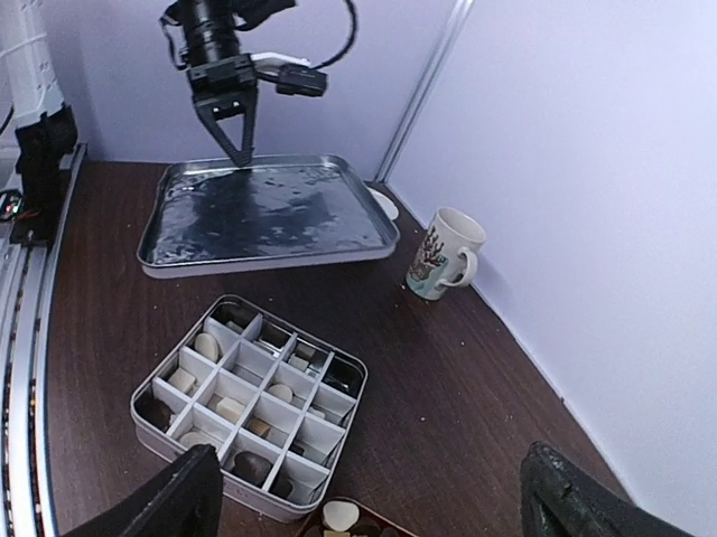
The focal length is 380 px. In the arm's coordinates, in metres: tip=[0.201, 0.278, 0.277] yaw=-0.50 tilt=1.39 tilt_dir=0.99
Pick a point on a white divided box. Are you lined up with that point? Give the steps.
White divided box: at (297, 433)
Spot straight below the gripper: below the image
Error right in the image: about 0.025 m
Error up in the image: about 0.136 m
Image right, in the arm's axes = (cos(yaw), sin(yaw)) = (cos(-0.50), sin(-0.50)) = (0.878, -0.479)
Image up, in the arm's axes = (-sin(yaw), cos(yaw)) = (0.479, 0.878)
Move = error right * image right + error up * image up = 0.025 * (0.878, -0.479) + 0.136 * (0.479, 0.878) = (0.087, 0.107) m
Goal = tip + move = (0.201, 0.278) + (0.087, 0.107) = (0.288, 0.385) m
Length of the move = sqrt(0.087^2 + 0.107^2) = 0.138 m
Lined up (within 0.02 m)? 0.138 >= 0.02, so no
